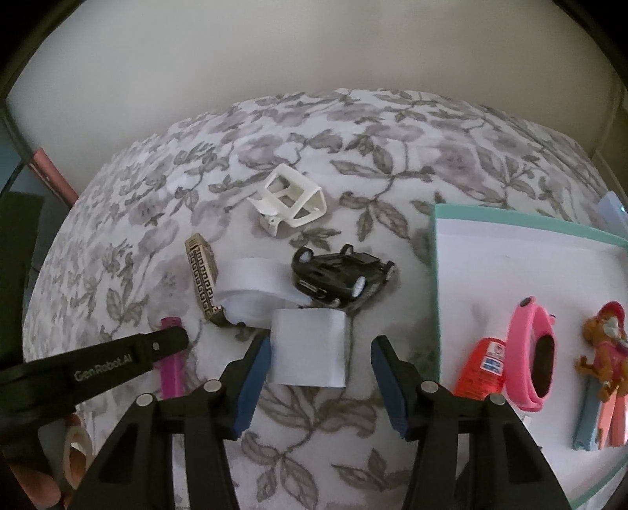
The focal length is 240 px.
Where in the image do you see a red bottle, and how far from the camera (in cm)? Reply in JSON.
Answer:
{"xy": [481, 368], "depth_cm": 9.9}

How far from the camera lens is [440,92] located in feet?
0.962

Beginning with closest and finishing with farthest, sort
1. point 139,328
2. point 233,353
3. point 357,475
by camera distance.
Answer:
point 357,475, point 233,353, point 139,328

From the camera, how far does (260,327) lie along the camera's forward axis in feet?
0.486

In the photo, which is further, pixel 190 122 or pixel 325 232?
pixel 190 122

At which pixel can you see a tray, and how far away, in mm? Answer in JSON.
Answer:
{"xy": [510, 223], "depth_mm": 133}

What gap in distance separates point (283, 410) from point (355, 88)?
1.420ft

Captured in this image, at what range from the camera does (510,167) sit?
0.171m

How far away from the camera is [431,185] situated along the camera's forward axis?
181 millimetres

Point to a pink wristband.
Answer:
(534,353)

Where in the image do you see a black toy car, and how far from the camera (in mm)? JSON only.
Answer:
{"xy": [342, 276], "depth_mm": 102}

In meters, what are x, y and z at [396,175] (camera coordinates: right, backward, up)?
(0.069, -0.191, 0.089)

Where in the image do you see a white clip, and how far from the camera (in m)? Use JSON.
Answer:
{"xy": [310, 345], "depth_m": 0.119}

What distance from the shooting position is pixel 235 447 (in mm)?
121

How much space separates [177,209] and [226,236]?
0.097m

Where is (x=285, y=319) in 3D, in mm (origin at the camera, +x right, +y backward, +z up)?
(-17, -127, -23)

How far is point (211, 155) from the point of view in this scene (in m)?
0.274

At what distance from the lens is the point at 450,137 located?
0.694 feet

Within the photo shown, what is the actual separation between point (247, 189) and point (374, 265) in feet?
0.518

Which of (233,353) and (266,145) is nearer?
(233,353)

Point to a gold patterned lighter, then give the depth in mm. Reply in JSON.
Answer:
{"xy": [202, 278], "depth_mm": 159}

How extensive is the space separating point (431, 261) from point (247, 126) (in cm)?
31.6

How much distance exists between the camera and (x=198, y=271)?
0.163m
